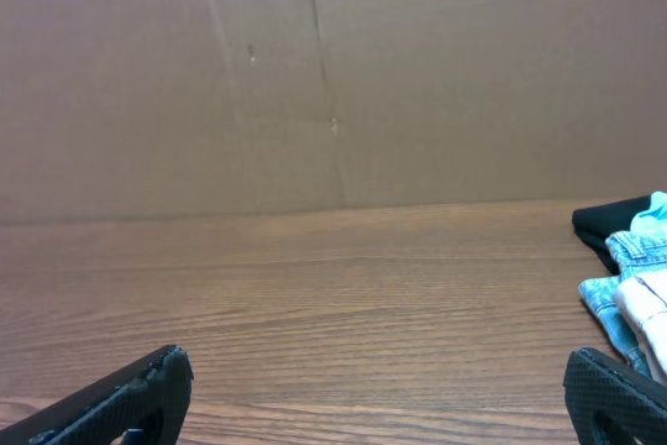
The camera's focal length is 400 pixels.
How deep is the denim shorts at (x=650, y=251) relative to the fingertips, in the gripper's pointing direction? Report lengths in mm. Leave out the unit. 253
From the wrist camera, does the denim shorts show up left or right of the gripper? right
